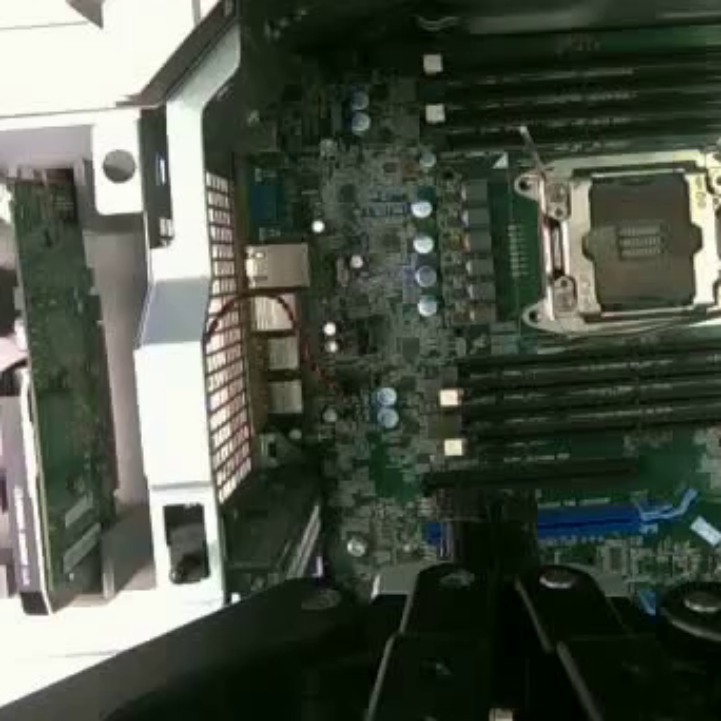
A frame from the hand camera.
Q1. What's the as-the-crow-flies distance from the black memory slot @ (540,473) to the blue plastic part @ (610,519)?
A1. 1.4 in

